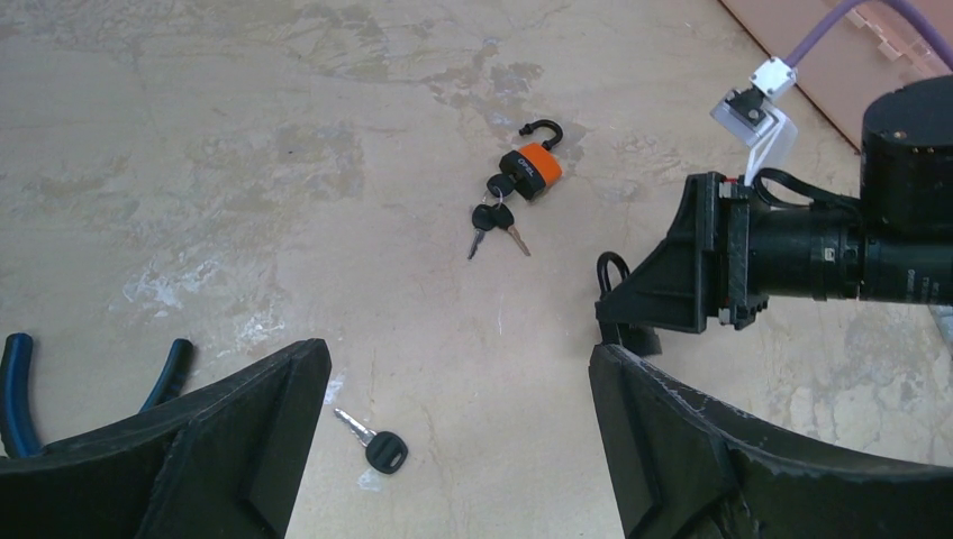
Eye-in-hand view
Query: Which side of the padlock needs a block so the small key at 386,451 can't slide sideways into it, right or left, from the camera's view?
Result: left
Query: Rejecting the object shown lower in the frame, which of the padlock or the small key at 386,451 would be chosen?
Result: the padlock
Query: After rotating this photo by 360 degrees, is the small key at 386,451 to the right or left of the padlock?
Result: left
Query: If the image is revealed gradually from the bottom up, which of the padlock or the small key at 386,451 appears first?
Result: the small key
